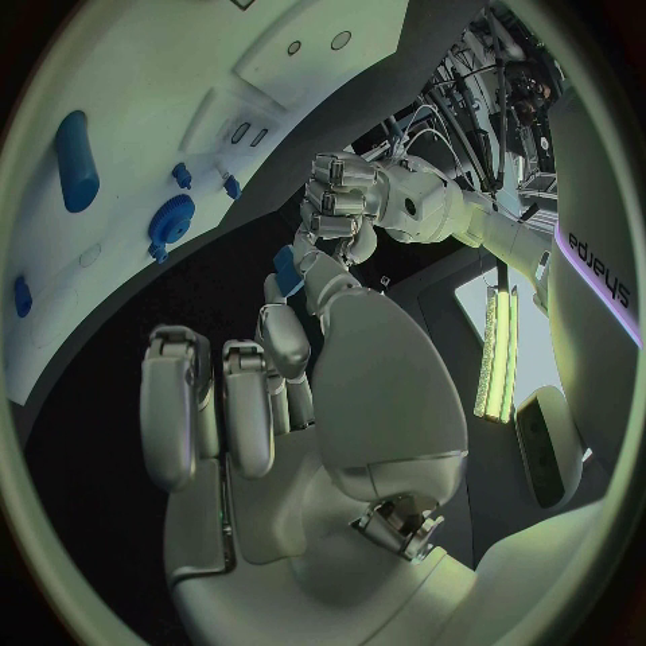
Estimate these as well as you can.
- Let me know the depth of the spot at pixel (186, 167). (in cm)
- 12 cm
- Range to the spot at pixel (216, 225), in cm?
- 31 cm
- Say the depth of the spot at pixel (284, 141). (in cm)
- 23 cm
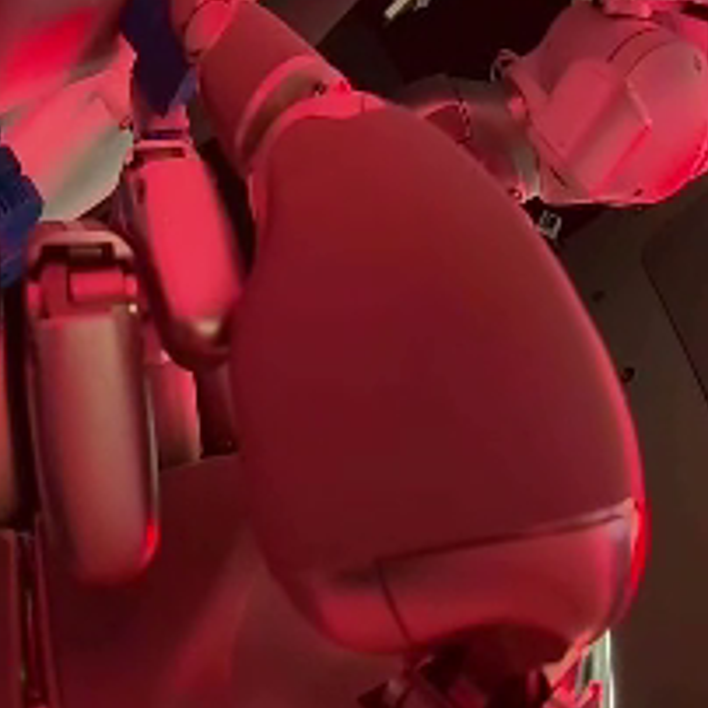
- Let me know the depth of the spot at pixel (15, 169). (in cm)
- 11 cm
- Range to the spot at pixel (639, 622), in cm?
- 164 cm
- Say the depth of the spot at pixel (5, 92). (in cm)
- 8 cm
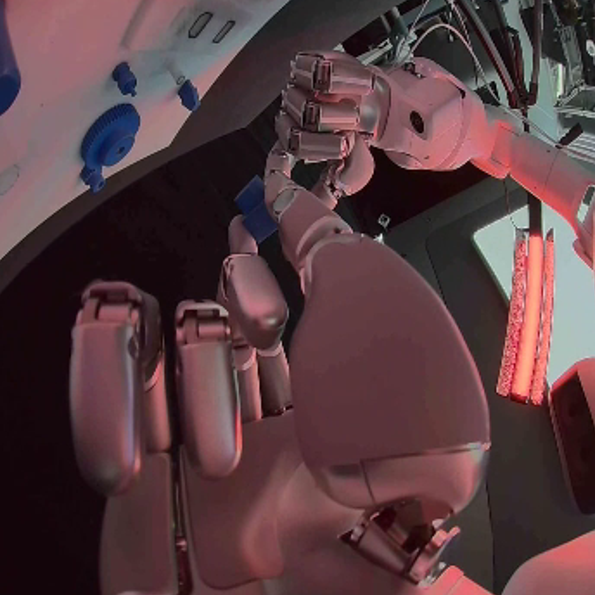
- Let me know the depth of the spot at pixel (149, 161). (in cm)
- 30 cm
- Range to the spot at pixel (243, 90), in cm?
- 35 cm
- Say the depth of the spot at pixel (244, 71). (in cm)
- 28 cm
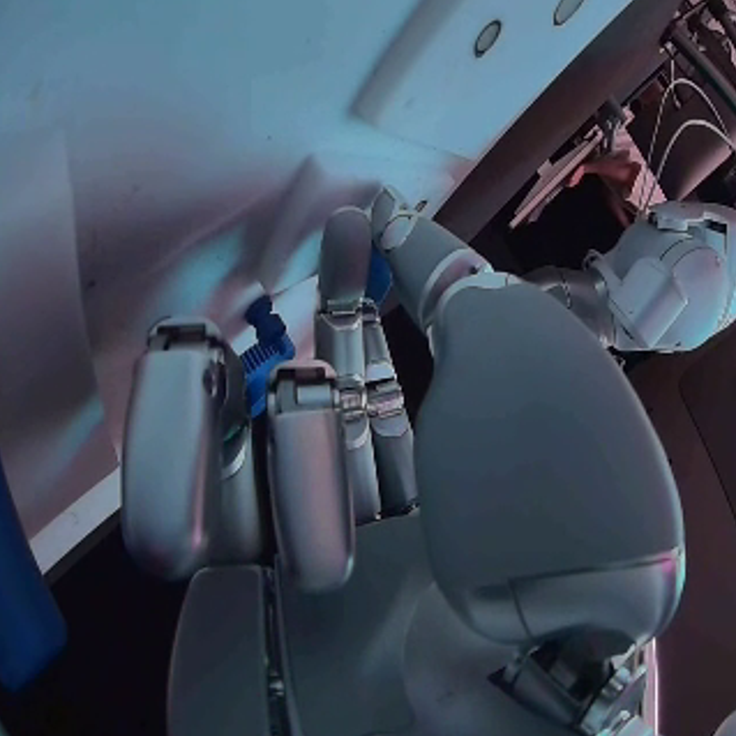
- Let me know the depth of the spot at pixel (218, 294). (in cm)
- 11 cm
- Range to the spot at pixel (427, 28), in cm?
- 6 cm
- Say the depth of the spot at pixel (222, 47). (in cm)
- 4 cm
